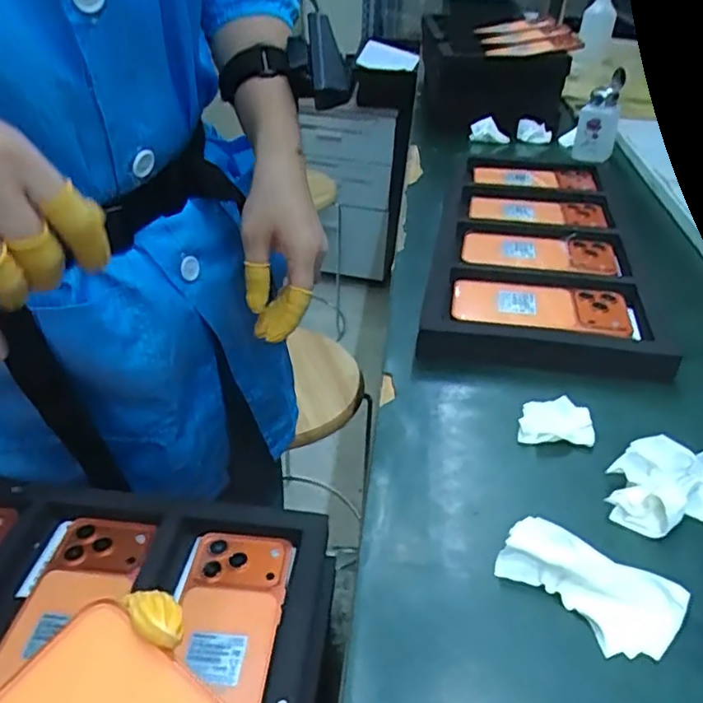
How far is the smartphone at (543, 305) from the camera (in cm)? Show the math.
Opposite edges: (452, 298), (630, 317)
Actual size parallel to the image plane ~ 17.1 cm
Size in the image = sqrt((630 - 452)**2 + (317 - 298)**2) = 179 px
Focal length ~ 630 px
Depth = focal length * actual size / size in the image = 630 * 17.1 / 179 = 60.2 cm
